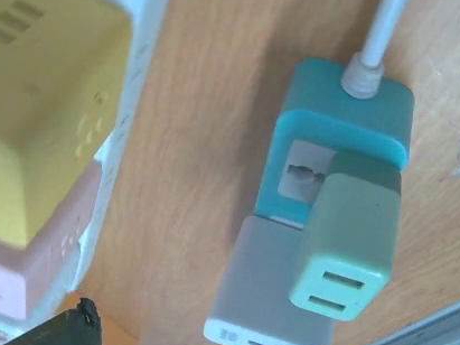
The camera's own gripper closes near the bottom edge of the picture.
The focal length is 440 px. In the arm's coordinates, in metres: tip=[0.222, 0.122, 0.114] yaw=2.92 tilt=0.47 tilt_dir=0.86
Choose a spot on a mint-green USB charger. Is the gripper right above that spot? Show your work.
Mint-green USB charger: at (345, 266)
Where the gripper would land: (354, 90)
Gap right in the image ≈ 0.008 m (measured in the arm's xy plane; from this camera angle, the point appears left of the landing spot)
Gap up in the image ≈ -0.020 m
Image right, in the arm's axes = (cos(yaw), sin(yaw)) = (cos(2.92), sin(2.92)) = (-0.976, 0.220)
Image up, in the arm's axes = (-sin(yaw), cos(yaw)) = (-0.220, -0.976)
Move = gap right × image right + gap up × image up = 0.008 × (-0.976, 0.220) + (-0.020) × (-0.220, -0.976) = (-0.003, 0.021) m
New position = tip + move = (0.222, 0.122) + (-0.003, 0.021) = (0.219, 0.143) m
Length of the move = √((-0.003)² + 0.021²) = 0.021 m
Lined up (within 0.02 m)? 0.021 ≥ 0.02, so no
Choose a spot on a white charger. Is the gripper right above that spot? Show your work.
White charger: at (253, 319)
Where the gripper would land: (354, 90)
Gap right in the image ≈ -0.022 m
Gap up in the image ≈ -0.069 m
Image right, in the arm's axes = (cos(yaw), sin(yaw)) = (cos(2.92), sin(2.92)) = (-0.976, 0.220)
Image up, in the arm's axes = (-sin(yaw), cos(yaw)) = (-0.220, -0.976)
Move = gap right × image right + gap up × image up = -0.022 × (-0.976, 0.220) + (-0.069) × (-0.220, -0.976) = (0.037, 0.063) m
New position = tip + move = (0.222, 0.122) + (0.037, 0.063) = (0.259, 0.185) m
Length of the move = √(0.037² + 0.063²) = 0.073 m
Lined up (within 0.02 m)? 0.073 ≥ 0.02, so no
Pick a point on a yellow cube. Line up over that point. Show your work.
Yellow cube: at (31, 48)
Where the gripper would land: (354, 90)
Gap right in the image ≈ -0.080 m
Gap up in the image ≈ 0.031 m
Image right, in the arm's axes = (cos(yaw), sin(yaw)) = (cos(2.92), sin(2.92)) = (-0.976, 0.220)
Image up, in the arm's axes = (-sin(yaw), cos(yaw)) = (-0.220, -0.976)
Move = gap right × image right + gap up × image up = -0.080 × (-0.976, 0.220) + 0.031 × (-0.220, -0.976) = (0.071, -0.048) m
New position = tip + move = (0.222, 0.122) + (0.071, -0.048) = (0.293, 0.074) m
Length of the move = √(0.071² + (-0.048)²) = 0.086 m
Lined up already (within 0.02 m)? 0.086 ≥ 0.02, so no
